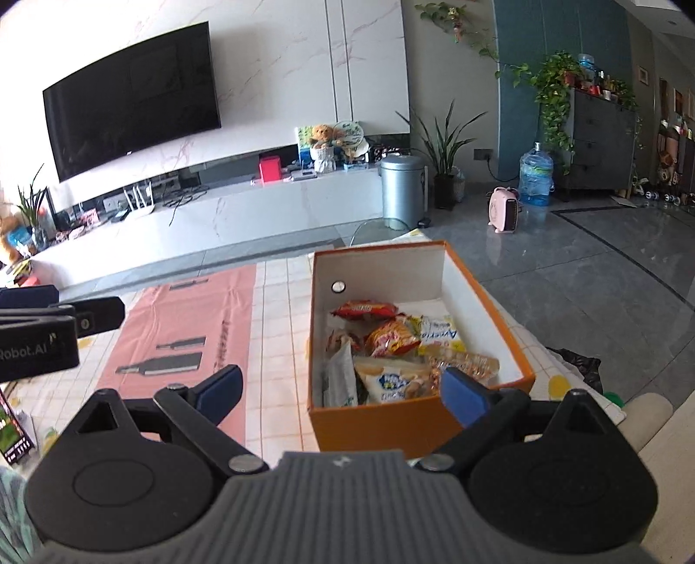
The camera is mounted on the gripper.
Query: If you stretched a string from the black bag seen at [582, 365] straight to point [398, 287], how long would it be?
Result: ~48.0 centimeters
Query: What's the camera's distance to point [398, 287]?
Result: ~54.8 centimeters
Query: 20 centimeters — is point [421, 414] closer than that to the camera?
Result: no
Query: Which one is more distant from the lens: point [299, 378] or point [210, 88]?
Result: point [210, 88]
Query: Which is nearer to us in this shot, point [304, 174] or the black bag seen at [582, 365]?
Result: the black bag seen at [582, 365]
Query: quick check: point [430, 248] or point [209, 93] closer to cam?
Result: point [430, 248]
